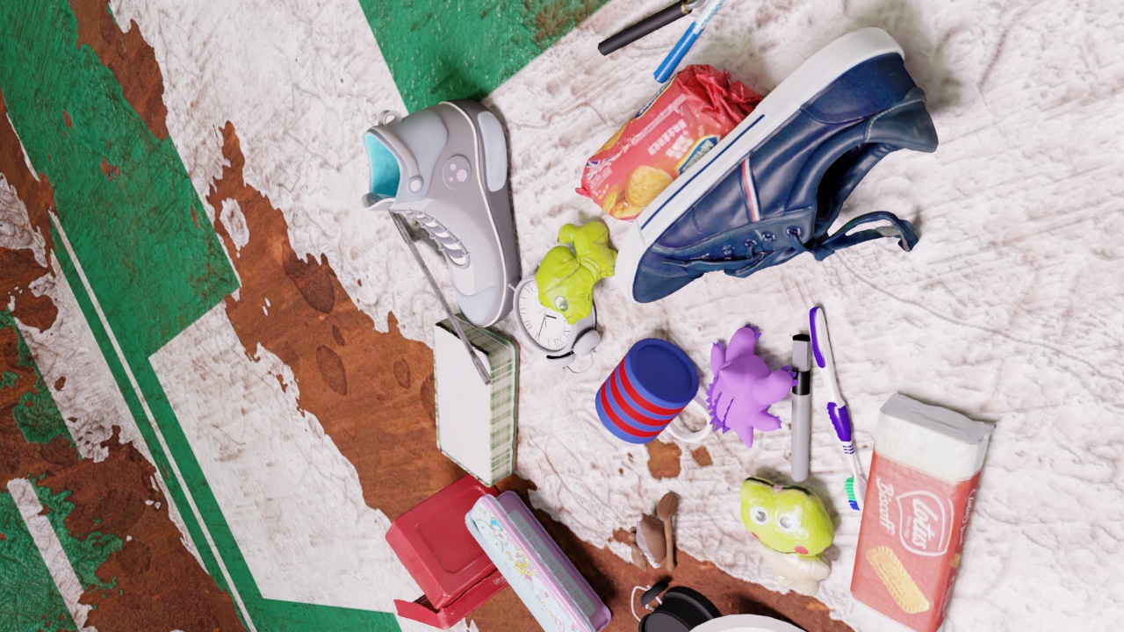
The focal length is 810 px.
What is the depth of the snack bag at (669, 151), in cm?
66.2
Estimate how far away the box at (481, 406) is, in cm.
100.9
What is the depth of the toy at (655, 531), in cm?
87.2
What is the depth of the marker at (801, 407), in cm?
69.9
